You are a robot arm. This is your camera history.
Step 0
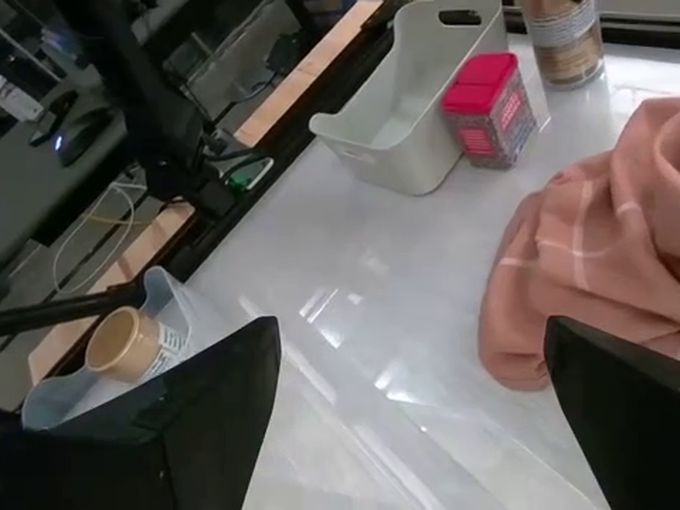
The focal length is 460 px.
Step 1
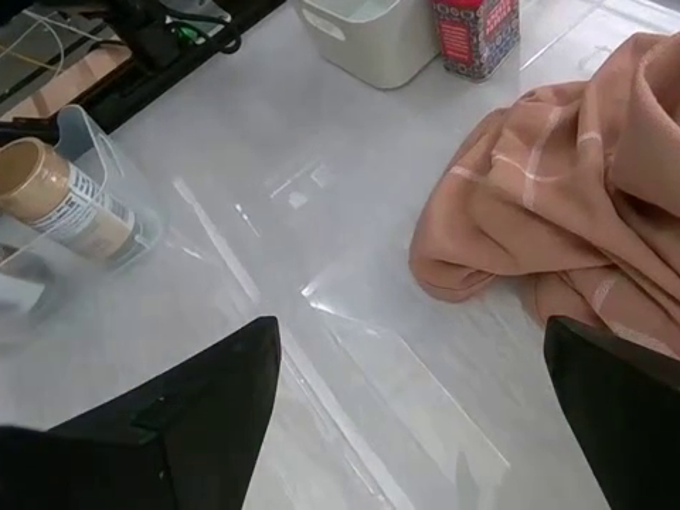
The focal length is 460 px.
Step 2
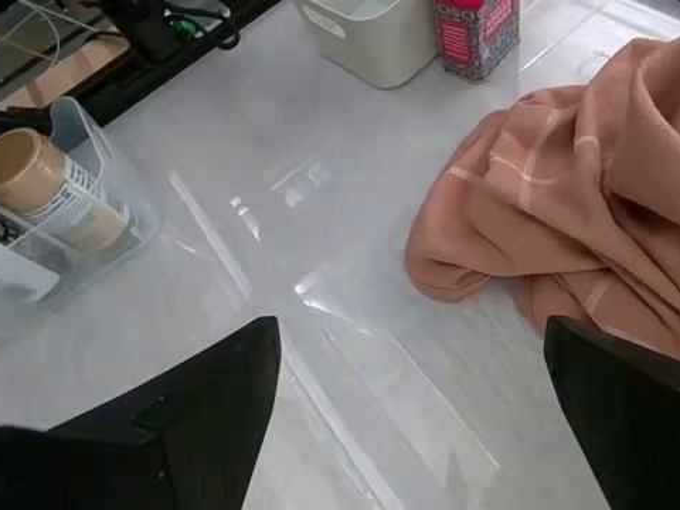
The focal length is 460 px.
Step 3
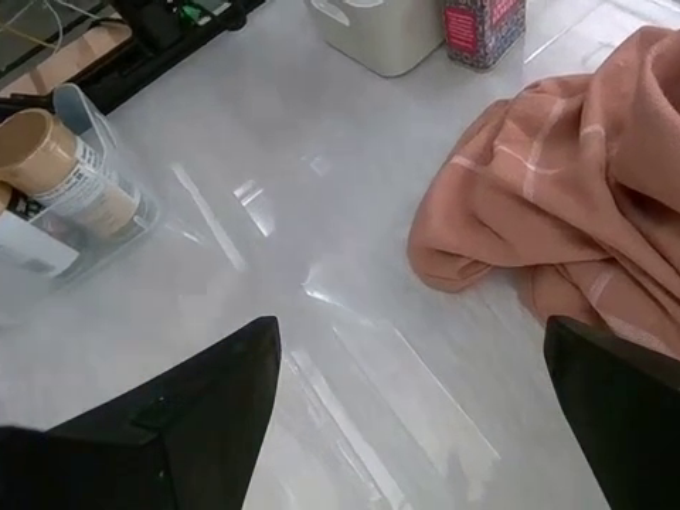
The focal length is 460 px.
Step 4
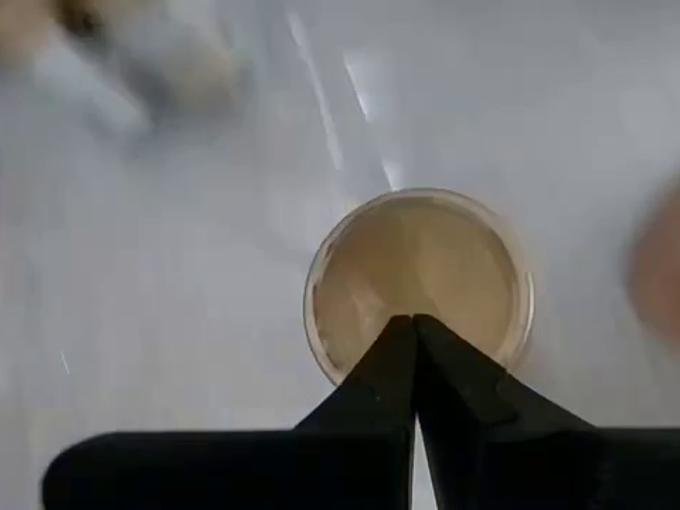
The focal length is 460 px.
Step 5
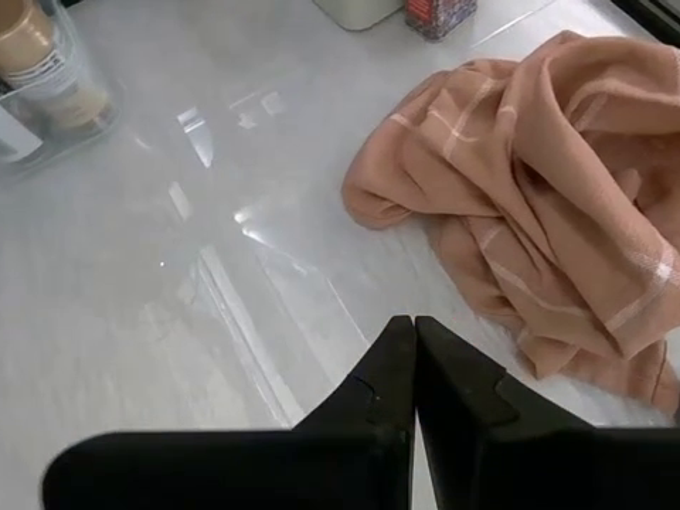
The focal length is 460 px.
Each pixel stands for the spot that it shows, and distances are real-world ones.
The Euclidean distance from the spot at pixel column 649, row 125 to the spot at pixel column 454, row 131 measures 13.3 cm.
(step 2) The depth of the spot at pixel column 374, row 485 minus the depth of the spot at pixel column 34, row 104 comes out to -33.2 cm.
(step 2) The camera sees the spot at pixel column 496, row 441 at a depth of 26.8 cm.
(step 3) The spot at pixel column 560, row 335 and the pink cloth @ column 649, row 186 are 16.4 cm apart.
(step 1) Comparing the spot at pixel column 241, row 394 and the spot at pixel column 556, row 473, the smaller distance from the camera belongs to the spot at pixel column 241, row 394.
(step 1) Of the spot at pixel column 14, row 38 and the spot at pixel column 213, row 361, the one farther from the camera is the spot at pixel column 14, row 38.
